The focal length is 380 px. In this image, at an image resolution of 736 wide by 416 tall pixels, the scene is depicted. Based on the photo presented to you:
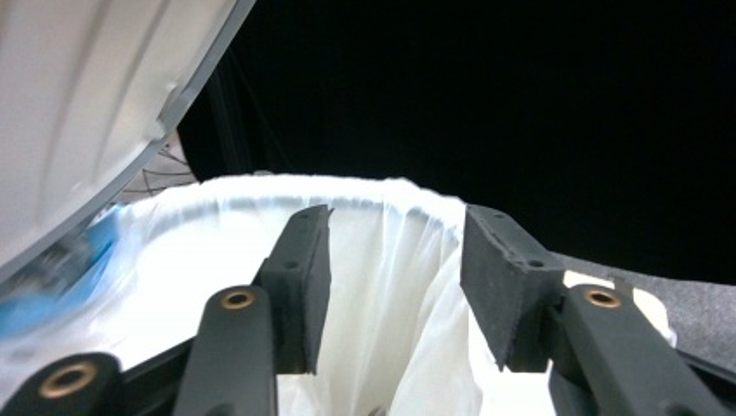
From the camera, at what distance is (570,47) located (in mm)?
965

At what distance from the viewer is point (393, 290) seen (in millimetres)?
242

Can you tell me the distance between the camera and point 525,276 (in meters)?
0.073

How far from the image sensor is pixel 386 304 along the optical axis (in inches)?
9.69

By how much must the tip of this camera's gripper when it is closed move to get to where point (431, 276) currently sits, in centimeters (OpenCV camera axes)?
(2.8, 3.3, 10.8)

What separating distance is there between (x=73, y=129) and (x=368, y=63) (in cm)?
116.0

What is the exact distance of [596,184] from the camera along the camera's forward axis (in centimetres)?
113.8

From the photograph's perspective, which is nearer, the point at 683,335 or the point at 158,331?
the point at 158,331

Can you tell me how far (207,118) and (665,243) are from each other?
5.600ft

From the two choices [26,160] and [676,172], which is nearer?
[26,160]

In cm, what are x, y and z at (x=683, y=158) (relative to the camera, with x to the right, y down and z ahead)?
(84.7, -13.4, 100.5)

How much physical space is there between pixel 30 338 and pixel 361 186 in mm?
175

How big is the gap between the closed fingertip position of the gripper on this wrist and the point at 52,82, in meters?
0.120

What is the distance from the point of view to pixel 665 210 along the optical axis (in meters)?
1.102

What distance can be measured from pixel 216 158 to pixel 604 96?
58.17 inches

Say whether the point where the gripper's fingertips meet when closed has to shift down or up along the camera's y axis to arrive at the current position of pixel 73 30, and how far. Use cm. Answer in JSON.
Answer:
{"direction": "up", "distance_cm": 6.1}

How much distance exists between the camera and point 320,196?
247 millimetres

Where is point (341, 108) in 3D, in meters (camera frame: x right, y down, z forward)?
(-0.098, -0.360, 1.355)

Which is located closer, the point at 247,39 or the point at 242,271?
the point at 242,271

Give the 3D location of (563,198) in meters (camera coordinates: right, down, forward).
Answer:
(0.626, -0.032, 1.206)

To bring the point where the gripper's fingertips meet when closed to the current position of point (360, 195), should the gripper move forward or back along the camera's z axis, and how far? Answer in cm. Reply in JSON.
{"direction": "forward", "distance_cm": 12.9}

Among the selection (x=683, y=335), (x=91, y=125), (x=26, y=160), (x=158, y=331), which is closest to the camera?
(x=26, y=160)

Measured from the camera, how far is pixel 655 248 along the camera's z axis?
1.180 meters

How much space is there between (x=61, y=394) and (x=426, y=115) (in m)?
1.254

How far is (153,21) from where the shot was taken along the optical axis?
146mm

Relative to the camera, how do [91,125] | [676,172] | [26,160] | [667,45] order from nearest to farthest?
[26,160] → [91,125] → [667,45] → [676,172]

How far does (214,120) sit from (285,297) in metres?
1.644
